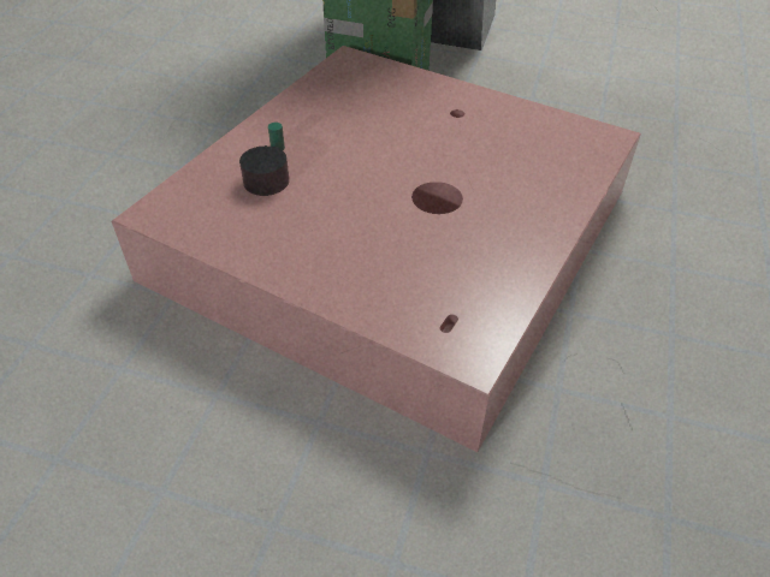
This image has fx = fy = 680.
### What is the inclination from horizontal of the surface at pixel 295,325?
90 deg

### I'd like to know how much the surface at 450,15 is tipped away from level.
76 deg

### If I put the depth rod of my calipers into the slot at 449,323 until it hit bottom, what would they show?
0.5 cm

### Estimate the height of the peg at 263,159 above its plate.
1.1 cm

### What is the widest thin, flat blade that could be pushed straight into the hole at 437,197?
2.1 cm

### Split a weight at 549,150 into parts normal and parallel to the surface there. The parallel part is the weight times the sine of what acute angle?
0 deg

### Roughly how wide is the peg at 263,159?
1.9 cm

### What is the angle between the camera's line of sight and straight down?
43 deg

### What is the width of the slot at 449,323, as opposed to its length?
0.4 cm

